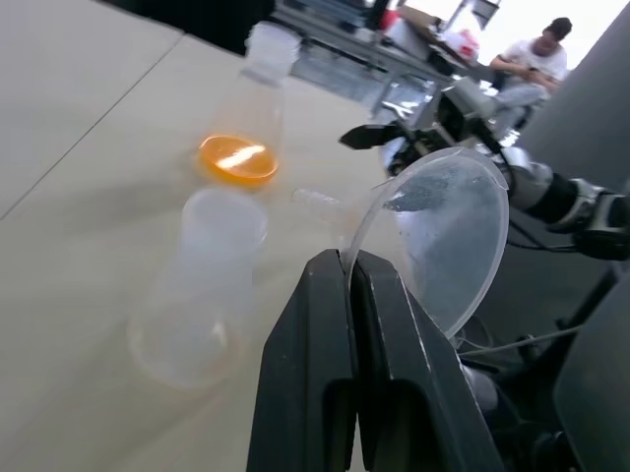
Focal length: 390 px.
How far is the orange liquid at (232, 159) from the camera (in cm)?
44.5
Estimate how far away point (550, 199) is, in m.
0.450
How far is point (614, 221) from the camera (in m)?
0.448
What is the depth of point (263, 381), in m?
0.061
